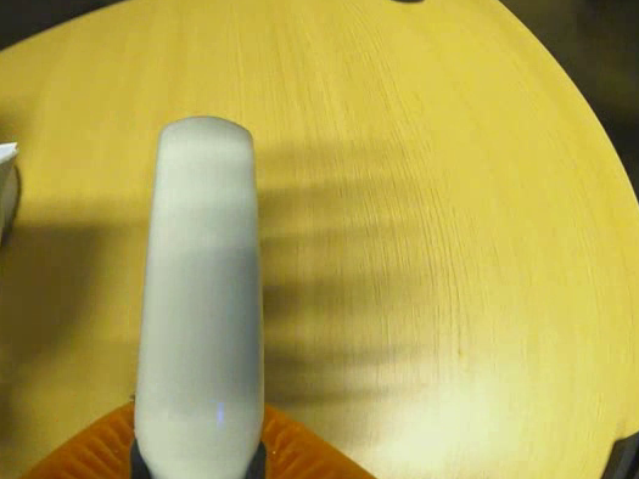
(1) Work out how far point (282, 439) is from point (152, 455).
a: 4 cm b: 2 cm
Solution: a: 4 cm
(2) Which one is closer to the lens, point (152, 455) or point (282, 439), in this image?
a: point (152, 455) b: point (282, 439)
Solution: a: point (152, 455)
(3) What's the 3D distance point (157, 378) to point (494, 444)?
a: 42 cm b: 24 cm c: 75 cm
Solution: b: 24 cm
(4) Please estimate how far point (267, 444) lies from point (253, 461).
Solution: 1 cm
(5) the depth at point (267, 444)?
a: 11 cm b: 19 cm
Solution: a: 11 cm
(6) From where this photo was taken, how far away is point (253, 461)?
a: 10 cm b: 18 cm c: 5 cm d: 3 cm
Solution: a: 10 cm
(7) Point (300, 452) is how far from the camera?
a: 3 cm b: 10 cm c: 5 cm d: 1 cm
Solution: b: 10 cm
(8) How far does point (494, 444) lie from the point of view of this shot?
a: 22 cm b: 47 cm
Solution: a: 22 cm
